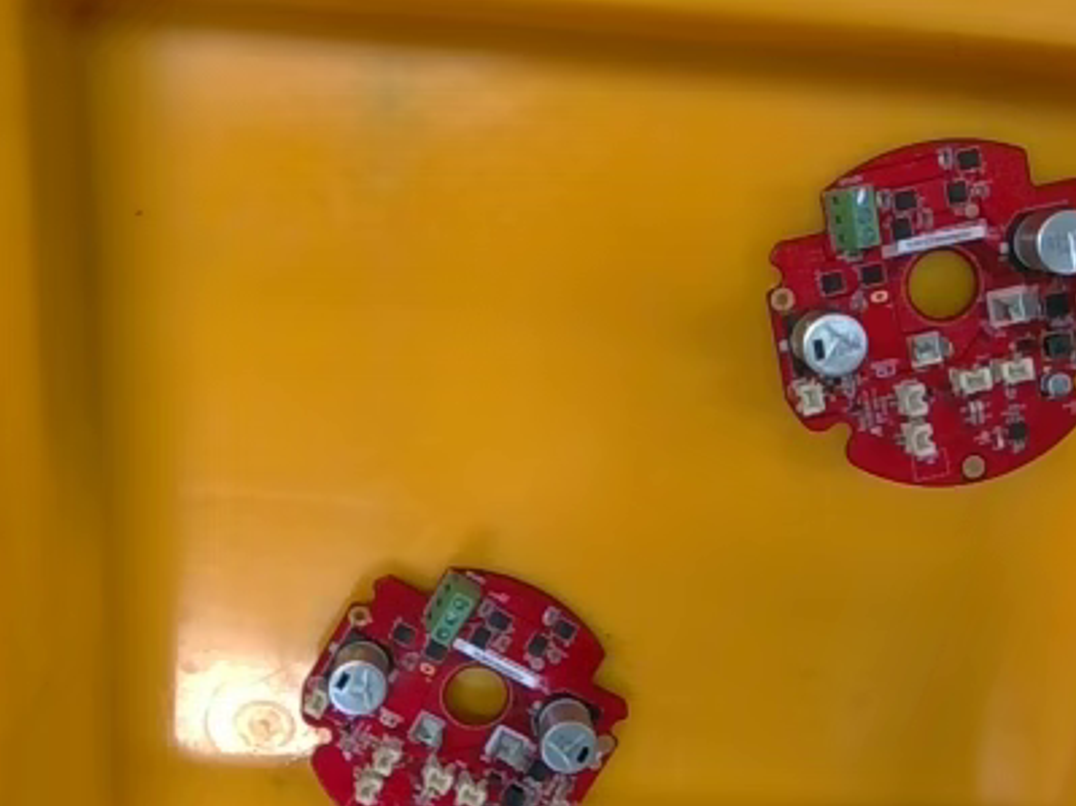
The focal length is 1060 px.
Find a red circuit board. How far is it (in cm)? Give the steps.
Position in the image: (1009, 381)
Edges: (917, 148), (979, 482)
Size in the image = sqrt((979 - 917)^2 + (482 - 148)^2) = 340 px
Physical size: about 9.0 cm
Distance from the camera = focal length * physical size / size in the image = 1060 * 9.0 / 340 = 28.1 cm
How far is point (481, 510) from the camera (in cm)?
30.4
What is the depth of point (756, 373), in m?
0.291
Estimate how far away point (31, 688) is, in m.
0.276
